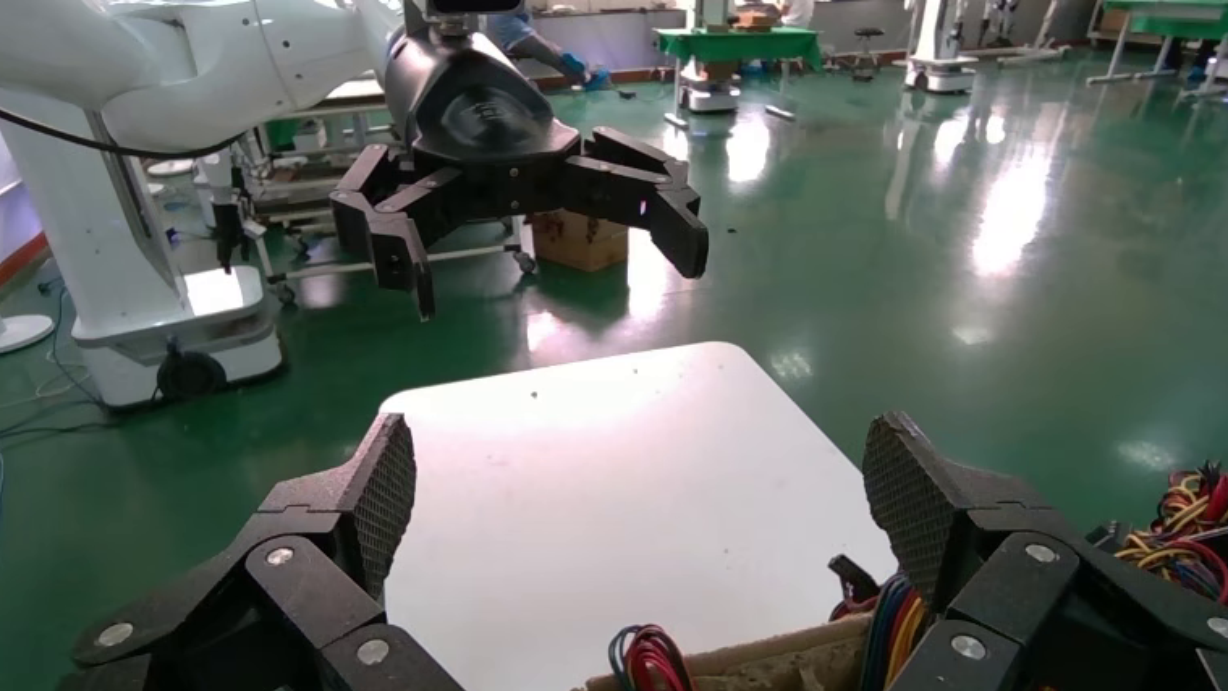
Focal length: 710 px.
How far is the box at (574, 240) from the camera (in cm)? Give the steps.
Real size ≈ 44.7 cm
Opposite edges: (533, 231), (626, 253)
Size in pixels = √((626 - 533)² + (253 - 231)²) = 96 px
Distance from the camera = focal length · real size / size in pixels = 710 · 44.7 / 96 = 330.6 cm
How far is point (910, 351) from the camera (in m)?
2.521
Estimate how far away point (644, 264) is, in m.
3.232
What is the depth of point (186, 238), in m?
3.387
